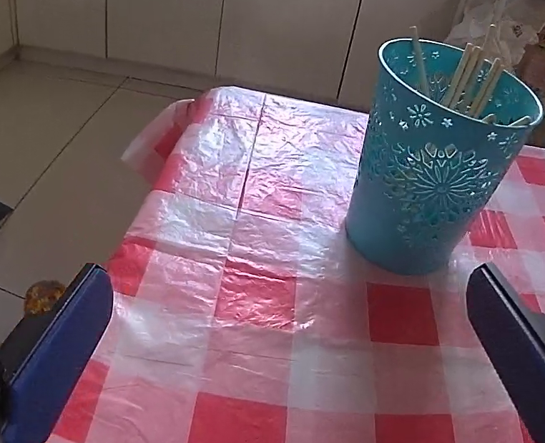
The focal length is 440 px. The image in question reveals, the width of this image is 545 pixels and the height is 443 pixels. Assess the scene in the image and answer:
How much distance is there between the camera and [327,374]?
11.08 inches

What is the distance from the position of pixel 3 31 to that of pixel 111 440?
1.45m

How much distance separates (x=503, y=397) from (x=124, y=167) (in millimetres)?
964

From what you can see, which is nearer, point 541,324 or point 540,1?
point 541,324

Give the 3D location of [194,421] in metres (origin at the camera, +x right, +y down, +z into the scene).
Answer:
(-0.046, 0.121, 0.242)

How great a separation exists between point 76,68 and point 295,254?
50.94 inches

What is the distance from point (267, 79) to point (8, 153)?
0.78 metres

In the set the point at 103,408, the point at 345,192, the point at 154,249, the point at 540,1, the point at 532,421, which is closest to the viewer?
the point at 532,421

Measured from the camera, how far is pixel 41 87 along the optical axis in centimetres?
122.9

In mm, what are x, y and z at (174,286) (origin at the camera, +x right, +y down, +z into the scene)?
(-70, 48, 311)

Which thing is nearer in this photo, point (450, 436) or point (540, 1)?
point (450, 436)

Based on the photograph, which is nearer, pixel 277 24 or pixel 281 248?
pixel 281 248

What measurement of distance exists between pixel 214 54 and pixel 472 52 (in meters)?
1.03

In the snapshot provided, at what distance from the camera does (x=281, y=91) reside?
1.29m

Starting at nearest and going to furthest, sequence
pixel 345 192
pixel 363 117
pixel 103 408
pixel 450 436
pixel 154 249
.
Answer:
pixel 103 408
pixel 450 436
pixel 154 249
pixel 345 192
pixel 363 117

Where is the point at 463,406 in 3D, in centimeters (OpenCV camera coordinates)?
(12.9, 13.5, 27.0)

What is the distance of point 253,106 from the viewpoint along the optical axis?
50.5 cm

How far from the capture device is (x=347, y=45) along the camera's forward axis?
3.762 ft

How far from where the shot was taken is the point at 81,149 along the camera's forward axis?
1058mm

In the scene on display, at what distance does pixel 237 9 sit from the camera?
1.12 metres

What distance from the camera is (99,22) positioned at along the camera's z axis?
1.19 m

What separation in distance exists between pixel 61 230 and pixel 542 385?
0.94 m

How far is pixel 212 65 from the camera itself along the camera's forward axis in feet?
4.12
